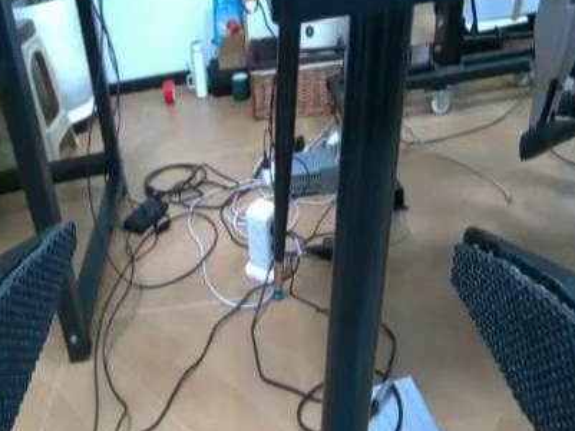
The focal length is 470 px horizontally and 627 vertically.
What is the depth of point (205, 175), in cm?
186.4
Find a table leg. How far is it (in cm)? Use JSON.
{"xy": [377, 50], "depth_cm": 33.4}
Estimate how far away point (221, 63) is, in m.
2.425
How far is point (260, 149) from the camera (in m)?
1.979
